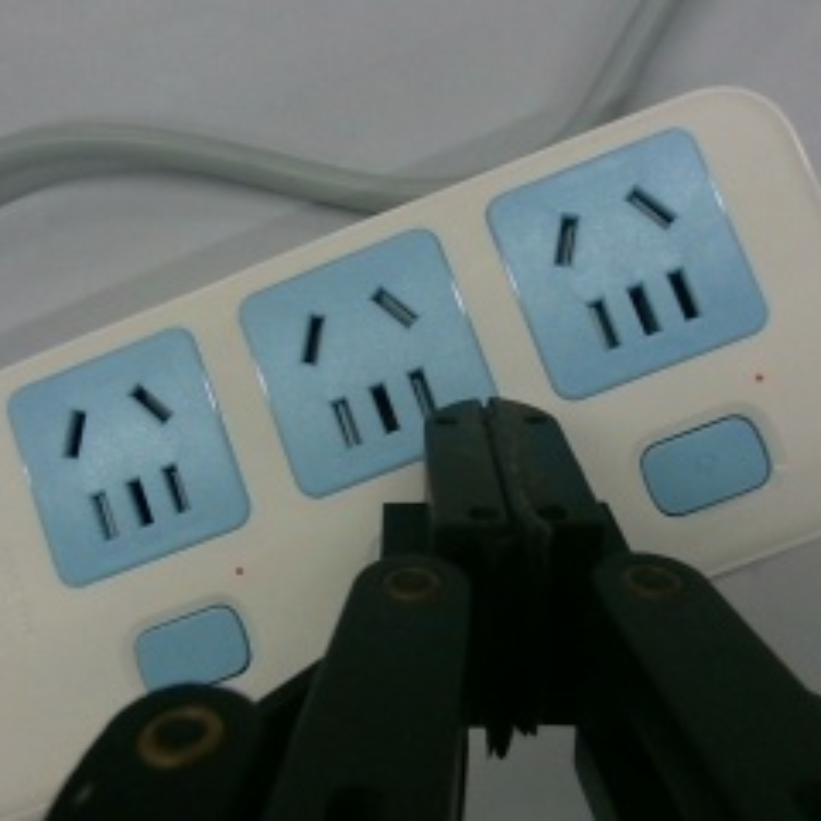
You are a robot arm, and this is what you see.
How far does the blue button at [702, 466] extend at its longest?

Roughly 0.018 m.

How wide must the gripper open to fit around the blue button at [702, 466]?

Roughly 0.011 m.

Where along the depth axis is the power strip, counting from the camera?

Roughly 0.118 m.

